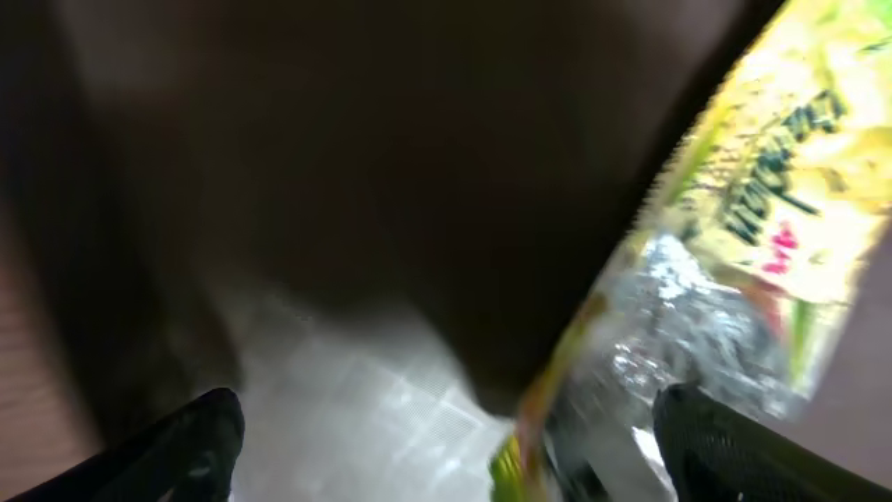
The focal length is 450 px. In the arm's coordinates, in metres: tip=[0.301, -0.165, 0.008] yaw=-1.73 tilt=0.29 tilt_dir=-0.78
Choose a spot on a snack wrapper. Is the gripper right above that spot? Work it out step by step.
Snack wrapper: at (781, 195)
Going straight down, the gripper lands at: (435, 382)
Gap right in the picture ≈ 0.074 m
Gap up in the picture ≈ 0.045 m
Picture right, in the arm's axes = (cos(yaw), sin(yaw)) = (cos(-1.73), sin(-1.73)) = (-0.159, -0.987)
Picture up, in the arm's axes = (-sin(yaw), cos(yaw)) = (0.987, -0.159)
Move = gap right × picture right + gap up × picture up = 0.074 × (-0.159, -0.987) + 0.045 × (0.987, -0.159) = (0.033, -0.080) m
Target = tip + move = (0.301, -0.165) + (0.033, -0.080) = (0.334, -0.245) m
Length of the move = √(0.033² + (-0.080)²) = 0.087 m
Lined up (within 0.02 m)? 0.087 ≥ 0.02, so no
